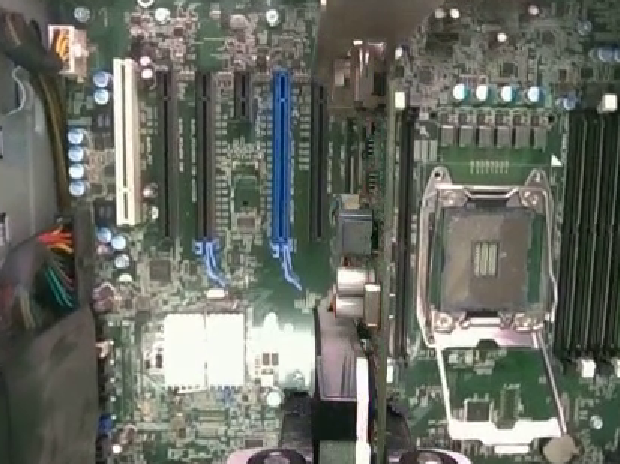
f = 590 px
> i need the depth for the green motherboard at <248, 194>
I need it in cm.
about 32.5 centimetres
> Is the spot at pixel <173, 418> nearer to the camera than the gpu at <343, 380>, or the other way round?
the gpu at <343, 380>
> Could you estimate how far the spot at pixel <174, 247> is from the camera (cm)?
about 32.7 centimetres
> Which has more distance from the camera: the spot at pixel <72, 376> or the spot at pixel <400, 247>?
the spot at pixel <400, 247>
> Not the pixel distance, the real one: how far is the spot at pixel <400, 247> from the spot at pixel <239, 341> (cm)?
about 10.4 centimetres
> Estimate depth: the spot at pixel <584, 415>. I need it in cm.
about 35.0 centimetres
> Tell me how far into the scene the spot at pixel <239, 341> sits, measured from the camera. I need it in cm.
about 33.0 centimetres
